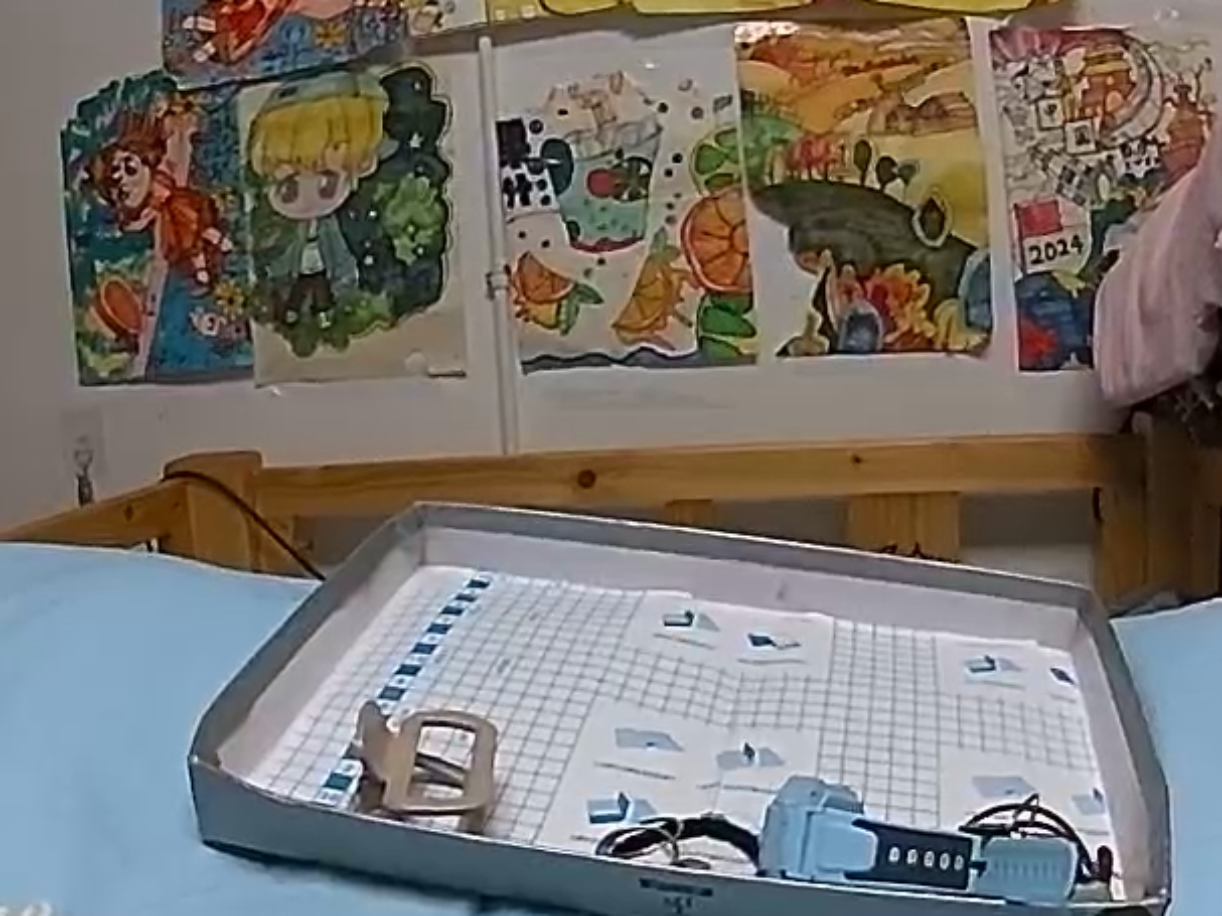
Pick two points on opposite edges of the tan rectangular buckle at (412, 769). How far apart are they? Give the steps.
Real size ~ 4.8 cm
Opposite edges: (361, 767), (493, 773)
Apparent size = sqrt((493 - 361)**2 + (773 - 767)**2) = 132 px
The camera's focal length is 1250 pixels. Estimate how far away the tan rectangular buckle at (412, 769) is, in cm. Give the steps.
Distance = focal length * real size / apparent size = 1250 * 4.8 / 132 = 45.5 cm
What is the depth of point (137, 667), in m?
0.538
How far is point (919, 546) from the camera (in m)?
1.259
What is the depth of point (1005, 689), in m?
0.538
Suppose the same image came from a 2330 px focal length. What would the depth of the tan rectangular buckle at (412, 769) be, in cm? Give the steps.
Distance = focal length * real size / apparent size = 2330 * 4.8 / 132 = 84.7 cm
